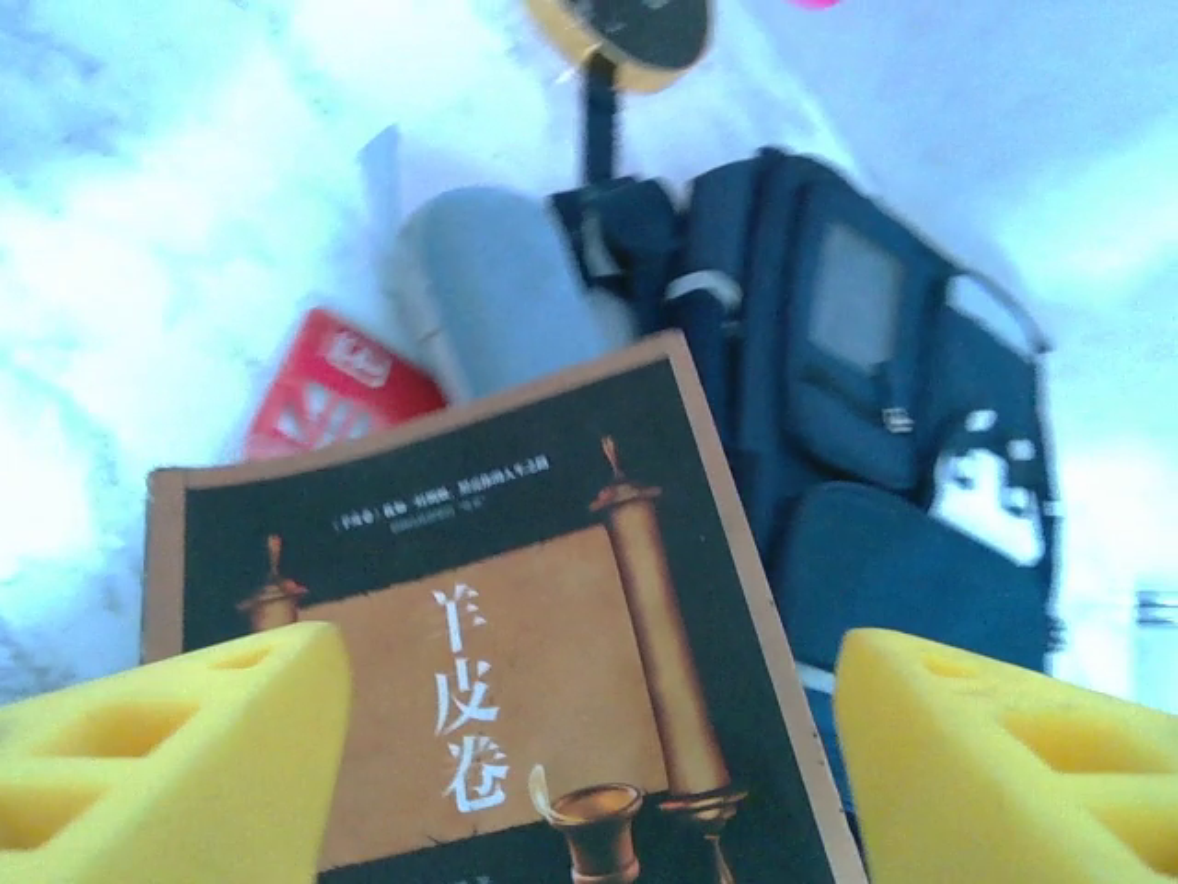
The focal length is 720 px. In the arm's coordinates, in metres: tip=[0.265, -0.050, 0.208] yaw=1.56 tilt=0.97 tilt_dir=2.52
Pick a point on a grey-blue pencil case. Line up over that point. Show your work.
Grey-blue pencil case: at (497, 286)
Going straight down, the gripper lands at: (222, 623)
Offset right in the image ≈ 0.076 m
Offset up in the image ≈ 0.131 m
Image right, in the arm's axes = (cos(yaw), sin(yaw)) = (cos(1.56), sin(1.56)) = (0.011, 1.000)
Image up, in the arm's axes = (-sin(yaw), cos(yaw)) = (-1.000, 0.011)
Move = offset right × image right + offset up × image up = 0.076 × (0.011, 1.000) + 0.131 × (-1.000, 0.011) = (-0.130, 0.077) m
New position = tip + move = (0.265, -0.050) + (-0.130, 0.077) = (0.135, 0.027) m
Distance to move = √((-0.130)² + 0.077²) = 0.151 m
Lined up before the move (within 0.02 m)? 0.151 ≥ 0.02, so no
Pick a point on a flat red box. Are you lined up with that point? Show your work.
Flat red box: at (339, 387)
Going straight down, the gripper lands at: (222, 623)
Offset right in the image ≈ 0.030 m
Offset up in the image ≈ 0.088 m
Image right, in the arm's axes = (cos(yaw), sin(yaw)) = (cos(1.56), sin(1.56)) = (0.011, 1.000)
Image up, in the arm's axes = (-sin(yaw), cos(yaw)) = (-1.000, 0.011)
Move = offset right × image right + offset up × image up = 0.030 × (0.011, 1.000) + 0.088 × (-1.000, 0.011) = (-0.088, 0.031) m
New position = tip + move = (0.265, -0.050) + (-0.088, 0.031) = (0.177, -0.019) m
Distance to move = √((-0.088)² + 0.031²) = 0.093 m
Lined up (within 0.02 m)? 0.093 ≥ 0.02, so no
